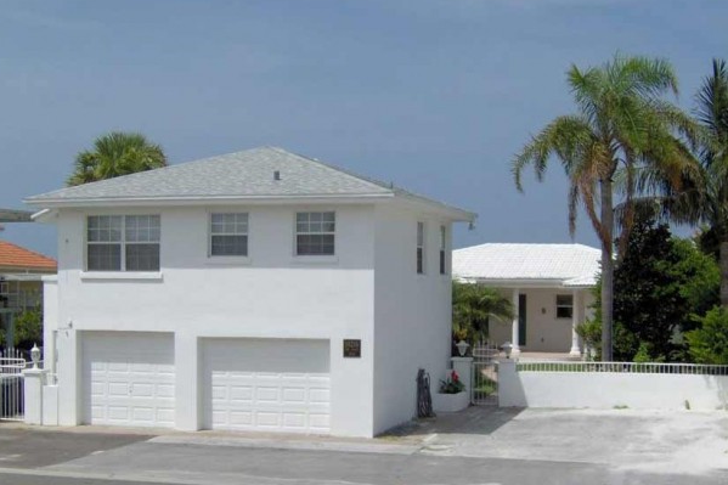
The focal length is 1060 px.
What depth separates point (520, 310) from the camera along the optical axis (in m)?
39.6

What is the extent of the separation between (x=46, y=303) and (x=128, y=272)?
12.1 feet

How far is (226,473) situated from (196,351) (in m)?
4.83

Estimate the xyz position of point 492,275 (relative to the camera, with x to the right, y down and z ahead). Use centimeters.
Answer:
(465, 119, 3844)

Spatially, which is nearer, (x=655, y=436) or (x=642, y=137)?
(x=655, y=436)

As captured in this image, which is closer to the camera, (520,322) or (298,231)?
(298,231)

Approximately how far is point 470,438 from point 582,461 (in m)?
2.93

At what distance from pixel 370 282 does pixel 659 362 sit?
8.47 metres

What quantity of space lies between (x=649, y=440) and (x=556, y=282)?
18386mm

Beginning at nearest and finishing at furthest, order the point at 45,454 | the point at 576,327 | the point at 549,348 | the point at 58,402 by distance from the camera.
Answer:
the point at 45,454
the point at 58,402
the point at 576,327
the point at 549,348

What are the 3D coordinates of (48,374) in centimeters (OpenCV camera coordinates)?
(-649, 272, 2186)

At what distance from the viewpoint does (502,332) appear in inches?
1542

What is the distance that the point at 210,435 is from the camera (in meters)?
20.0

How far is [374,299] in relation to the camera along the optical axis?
1974 centimetres

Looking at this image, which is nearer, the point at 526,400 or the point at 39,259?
the point at 526,400

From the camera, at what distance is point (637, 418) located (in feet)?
72.0

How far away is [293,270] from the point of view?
20.2m

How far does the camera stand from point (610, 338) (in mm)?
24833

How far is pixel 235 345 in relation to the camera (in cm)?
2067

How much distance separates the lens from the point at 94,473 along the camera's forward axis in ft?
53.1

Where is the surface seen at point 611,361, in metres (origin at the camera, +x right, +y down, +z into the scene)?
(5.80, 2.79, 24.91)

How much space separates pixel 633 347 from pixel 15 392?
47.8 feet

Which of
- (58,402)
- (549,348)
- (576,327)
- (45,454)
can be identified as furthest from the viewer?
(549,348)
